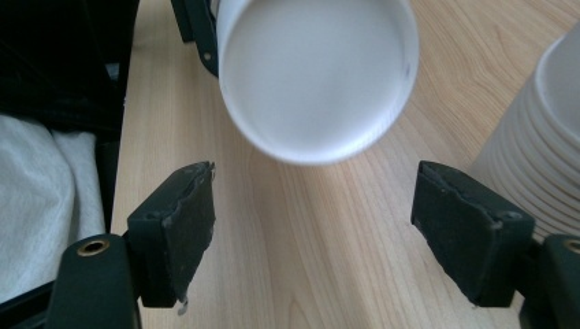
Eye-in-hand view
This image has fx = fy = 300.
Question: How much deeper does the spot at pixel (x=17, y=98) sit in the image than the spot at pixel (x=196, y=177), in cm?
Answer: 19.9

Question: Judging from the image, how far is the held cup located at (x=541, y=158) from the spot at pixel (x=562, y=314), in cm?
Answer: 7.1

Question: So which is further, the held cup located at (x=541, y=158) or the spot at pixel (x=275, y=285)?
Answer: spot at pixel (x=275, y=285)

Question: Is the spot at pixel (x=404, y=252) at a shallower depth than the spot at pixel (x=296, y=69)? Return a boolean.
Answer: false

Question: Out of the spot at pixel (x=562, y=314) and the spot at pixel (x=553, y=61), which is closer in?
Answer: spot at pixel (x=562, y=314)

